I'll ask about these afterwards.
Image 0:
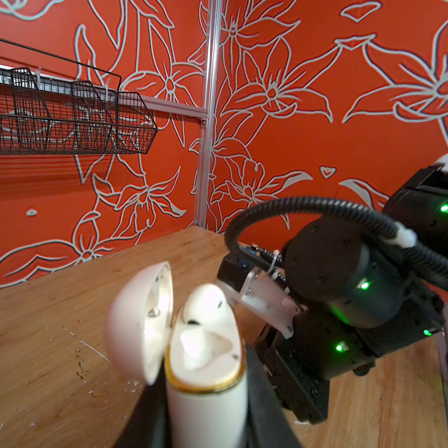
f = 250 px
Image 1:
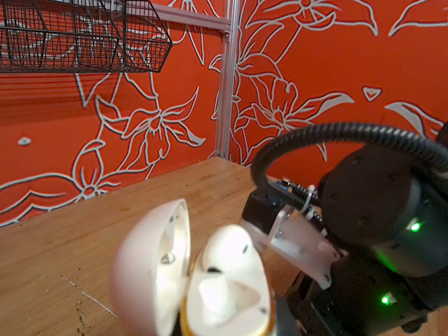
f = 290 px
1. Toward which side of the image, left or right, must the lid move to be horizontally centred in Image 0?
right
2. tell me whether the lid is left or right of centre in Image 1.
left
